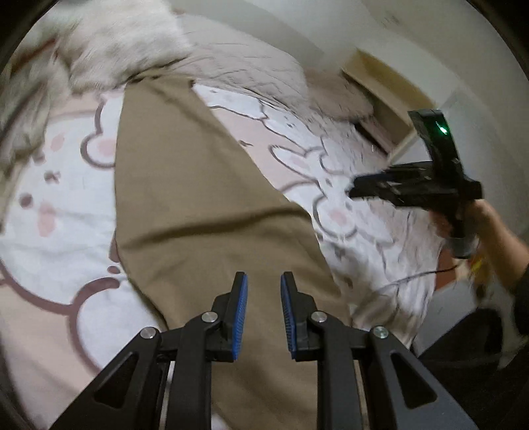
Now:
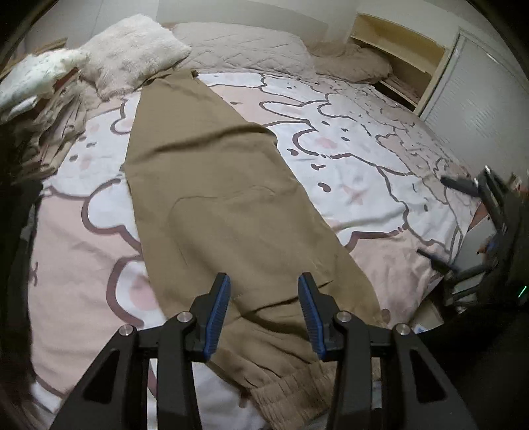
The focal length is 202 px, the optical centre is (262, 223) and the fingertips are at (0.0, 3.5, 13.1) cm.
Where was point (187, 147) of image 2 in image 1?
[218, 231]
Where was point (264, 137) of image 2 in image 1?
[305, 225]
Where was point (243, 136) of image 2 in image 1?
[282, 221]
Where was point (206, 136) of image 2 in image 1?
[242, 219]
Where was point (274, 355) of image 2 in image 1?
out of view
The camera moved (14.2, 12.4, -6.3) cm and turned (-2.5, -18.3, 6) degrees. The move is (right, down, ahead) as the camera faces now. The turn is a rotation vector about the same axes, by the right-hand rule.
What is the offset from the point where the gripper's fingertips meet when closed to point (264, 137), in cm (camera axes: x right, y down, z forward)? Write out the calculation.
Same point in image 1: (305, 225)
Lens distortion: small
With the camera's turn undone = (305, 225) rotated by (2.5, 18.3, -6) degrees = (380, 207)
Parallax in x = 380 - 264 = 116 px
Pixels from centre = 380 - 262 = 118 px
Depth = (focal length * move right - pixels from centre * move ahead) / parallax = (202 * 14.2 - 118 * (-6.3)) / 116 = (2868.4 - (-743.4)) / 116 = 3611.8 / 116 = 31.1 cm
Right of the camera: about 0.2 cm
Down from the camera: about -14.1 cm
Offset = (right, down, depth) - fingertips = (0.2, -14.1, 31.1) - (0.0, 3.5, 13.1) = (0.2, -17.6, 18.0) cm
Between the fingers? no
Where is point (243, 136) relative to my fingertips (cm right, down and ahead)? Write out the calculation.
Same point in image 1: (282, 221)
Lens distortion: small
With the camera's turn undone = (282, 221) rotated by (2.5, 18.3, -6) degrees = (351, 206)
Parallax in x = 351 - 243 = 108 px
Pixels from centre = 351 - 262 = 89 px
Depth = (focal length * move right - pixels from centre * move ahead) / parallax = (202 * 14.2 - 89 * (-6.3)) / 108 = (2868.4 - (-560.7)) / 108 = 3429.1 / 108 = 31.8 cm
Right of the camera: about -3.3 cm
Down from the camera: about -14.7 cm
Offset = (right, down, depth) - fingertips = (-3.3, -14.7, 31.8) - (0.0, 3.5, 13.1) = (-3.3, -18.2, 18.7) cm
Between the fingers? no
